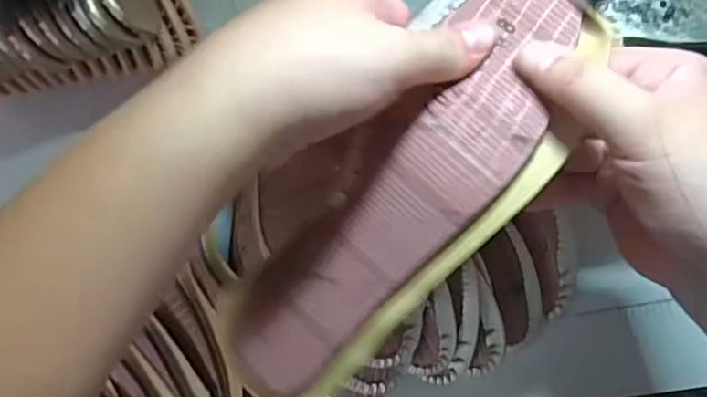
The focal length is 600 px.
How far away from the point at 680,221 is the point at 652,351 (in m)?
0.222

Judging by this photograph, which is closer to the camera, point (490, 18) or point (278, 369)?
point (490, 18)

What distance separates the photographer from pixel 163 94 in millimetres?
204

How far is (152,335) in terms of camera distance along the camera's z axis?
0.421 meters

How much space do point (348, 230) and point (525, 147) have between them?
0.087 meters

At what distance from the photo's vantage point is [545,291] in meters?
0.408

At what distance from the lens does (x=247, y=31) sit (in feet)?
0.703

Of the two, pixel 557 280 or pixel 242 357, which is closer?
pixel 242 357

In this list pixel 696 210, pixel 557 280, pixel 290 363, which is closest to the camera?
pixel 696 210

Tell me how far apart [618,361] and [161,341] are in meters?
0.321

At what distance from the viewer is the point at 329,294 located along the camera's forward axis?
287 millimetres

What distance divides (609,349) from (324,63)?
31.4 centimetres

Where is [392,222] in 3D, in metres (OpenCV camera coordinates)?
(0.018, 0.011, 0.269)

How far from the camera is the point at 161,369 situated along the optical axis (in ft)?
1.391

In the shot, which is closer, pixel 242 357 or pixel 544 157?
pixel 544 157

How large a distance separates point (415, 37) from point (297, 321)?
146mm

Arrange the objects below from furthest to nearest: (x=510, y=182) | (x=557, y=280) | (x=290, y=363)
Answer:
1. (x=557, y=280)
2. (x=290, y=363)
3. (x=510, y=182)

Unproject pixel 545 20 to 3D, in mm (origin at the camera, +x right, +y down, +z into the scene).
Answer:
(83, -75, 260)

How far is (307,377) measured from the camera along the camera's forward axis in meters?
0.297

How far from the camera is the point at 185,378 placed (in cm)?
42.8

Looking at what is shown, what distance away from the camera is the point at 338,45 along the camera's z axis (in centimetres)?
21.7

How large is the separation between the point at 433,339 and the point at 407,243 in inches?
5.65

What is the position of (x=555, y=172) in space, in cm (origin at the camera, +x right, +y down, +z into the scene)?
(8.7, -1.1, 25.3)
